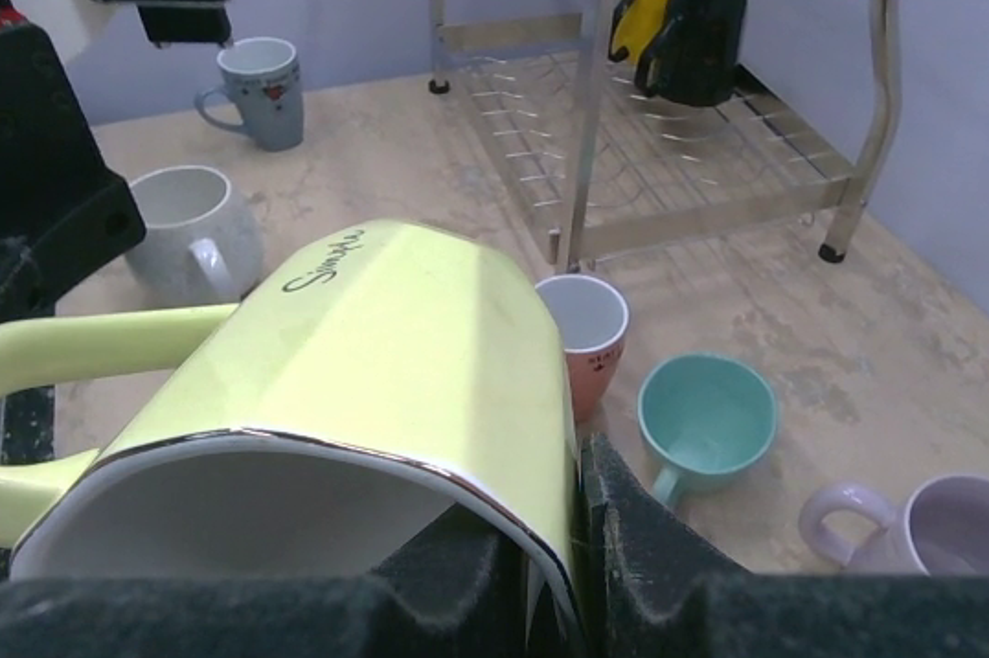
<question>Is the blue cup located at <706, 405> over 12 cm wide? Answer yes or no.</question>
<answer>no</answer>
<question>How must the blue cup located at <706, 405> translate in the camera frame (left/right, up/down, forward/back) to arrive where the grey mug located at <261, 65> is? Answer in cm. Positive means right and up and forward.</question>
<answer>(-38.1, 31.2, 19.2)</answer>
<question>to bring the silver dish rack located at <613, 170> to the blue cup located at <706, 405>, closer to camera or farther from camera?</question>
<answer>closer</answer>
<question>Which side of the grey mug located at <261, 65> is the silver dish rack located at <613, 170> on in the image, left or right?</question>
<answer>right</answer>
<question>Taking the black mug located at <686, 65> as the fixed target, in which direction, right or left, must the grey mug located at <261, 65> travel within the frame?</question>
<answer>right</answer>
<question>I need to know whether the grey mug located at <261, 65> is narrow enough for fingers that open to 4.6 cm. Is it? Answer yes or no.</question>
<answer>no</answer>
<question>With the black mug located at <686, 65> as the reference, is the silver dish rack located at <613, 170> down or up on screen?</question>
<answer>down</answer>
